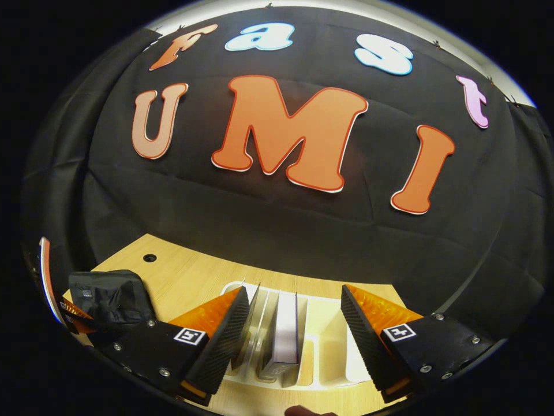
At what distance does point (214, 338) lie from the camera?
68 mm

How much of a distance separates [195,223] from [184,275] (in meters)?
0.202

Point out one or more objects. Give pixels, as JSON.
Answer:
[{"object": "bookshelf", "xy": [322, 364]}]

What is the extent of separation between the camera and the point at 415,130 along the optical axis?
1.138 feet

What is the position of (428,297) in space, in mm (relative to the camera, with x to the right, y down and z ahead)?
(731, 492, 563)

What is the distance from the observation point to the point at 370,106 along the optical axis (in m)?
0.348

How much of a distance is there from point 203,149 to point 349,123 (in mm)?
384

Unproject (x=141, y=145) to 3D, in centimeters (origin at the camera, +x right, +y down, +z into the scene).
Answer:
(-48.4, -25.2, 48.3)

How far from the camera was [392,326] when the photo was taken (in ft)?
0.214

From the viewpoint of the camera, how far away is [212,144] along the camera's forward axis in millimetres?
446

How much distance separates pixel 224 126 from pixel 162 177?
29.2cm

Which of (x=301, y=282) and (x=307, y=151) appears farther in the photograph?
(x=301, y=282)

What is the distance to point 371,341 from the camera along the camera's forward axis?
0.060m

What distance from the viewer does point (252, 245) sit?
57.8 centimetres

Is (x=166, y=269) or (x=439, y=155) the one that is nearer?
(x=439, y=155)

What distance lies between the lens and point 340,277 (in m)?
0.580

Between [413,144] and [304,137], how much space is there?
297 millimetres
